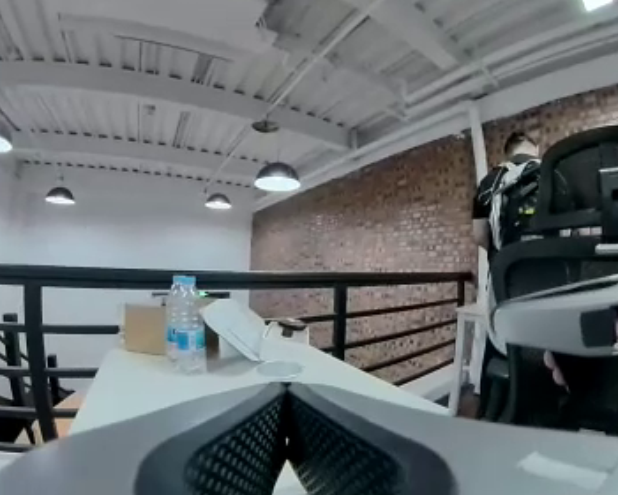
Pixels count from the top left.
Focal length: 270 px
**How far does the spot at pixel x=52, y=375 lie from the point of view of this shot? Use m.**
0.673 m.

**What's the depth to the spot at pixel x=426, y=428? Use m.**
0.063 m.

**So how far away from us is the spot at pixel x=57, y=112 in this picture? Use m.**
2.569 m.

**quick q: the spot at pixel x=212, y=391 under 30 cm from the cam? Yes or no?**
No.

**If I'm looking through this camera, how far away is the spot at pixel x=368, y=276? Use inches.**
59.2 in.

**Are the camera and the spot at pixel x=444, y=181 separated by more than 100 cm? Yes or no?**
Yes.

